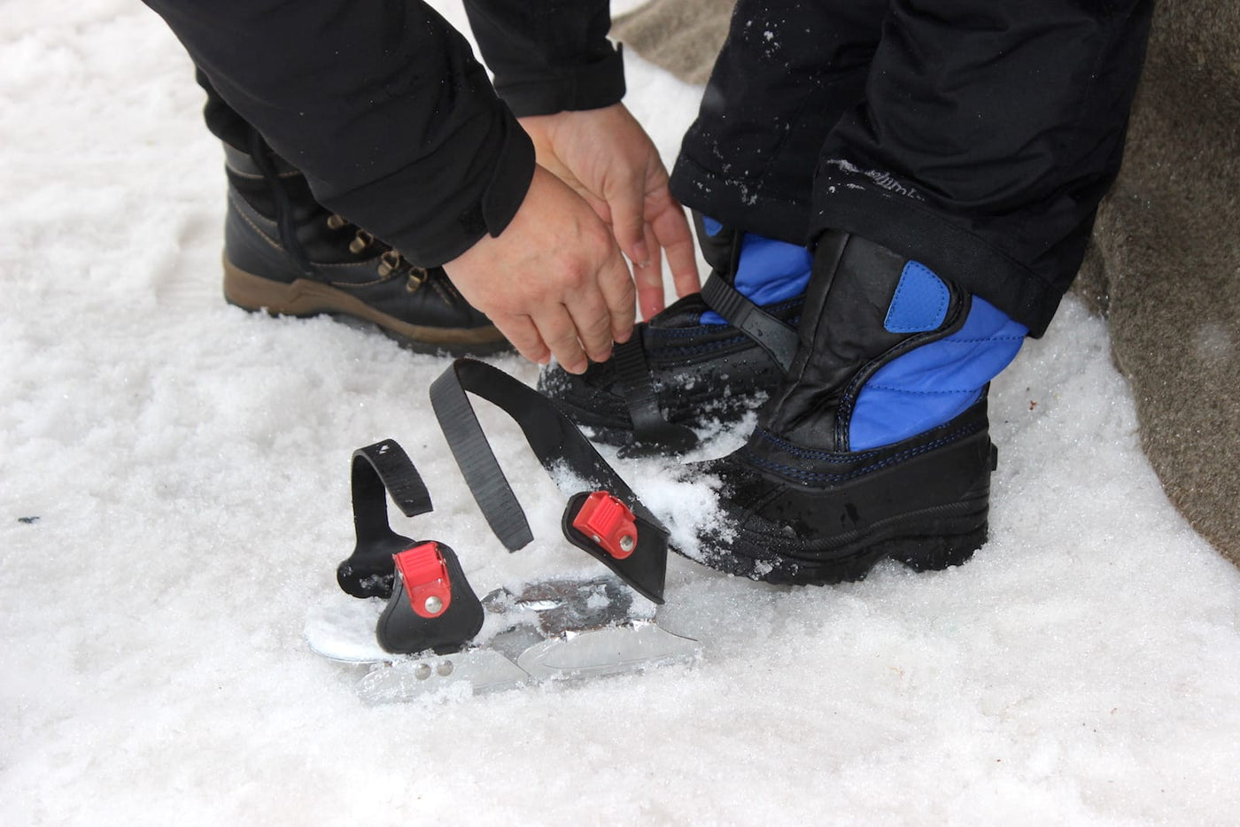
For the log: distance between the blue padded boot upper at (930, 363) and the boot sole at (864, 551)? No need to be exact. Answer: 14 centimeters.
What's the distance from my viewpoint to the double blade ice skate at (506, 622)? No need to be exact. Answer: 95 centimeters.
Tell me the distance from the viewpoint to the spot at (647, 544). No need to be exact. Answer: 94 centimeters.
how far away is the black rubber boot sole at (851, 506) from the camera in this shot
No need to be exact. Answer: 98 centimeters.
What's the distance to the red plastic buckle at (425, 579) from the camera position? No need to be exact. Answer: 91 centimeters.
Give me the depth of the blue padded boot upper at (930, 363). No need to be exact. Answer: 96 centimeters.
